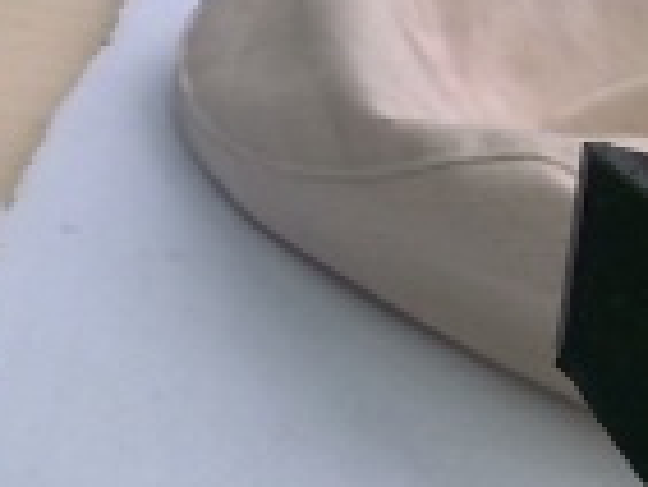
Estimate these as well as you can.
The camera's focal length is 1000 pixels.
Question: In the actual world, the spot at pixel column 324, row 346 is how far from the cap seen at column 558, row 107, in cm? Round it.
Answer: About 12 centimetres

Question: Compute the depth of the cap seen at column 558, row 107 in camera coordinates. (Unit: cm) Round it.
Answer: About 29 centimetres

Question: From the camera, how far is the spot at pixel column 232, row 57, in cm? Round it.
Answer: About 25 centimetres

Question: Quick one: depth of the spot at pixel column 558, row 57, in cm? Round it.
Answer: About 30 centimetres

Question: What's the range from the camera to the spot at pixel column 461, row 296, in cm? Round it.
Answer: About 20 centimetres

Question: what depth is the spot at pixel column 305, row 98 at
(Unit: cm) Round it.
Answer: About 21 centimetres

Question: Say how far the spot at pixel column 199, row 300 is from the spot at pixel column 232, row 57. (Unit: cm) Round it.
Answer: About 7 centimetres

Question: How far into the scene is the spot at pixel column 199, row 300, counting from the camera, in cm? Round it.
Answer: About 22 centimetres

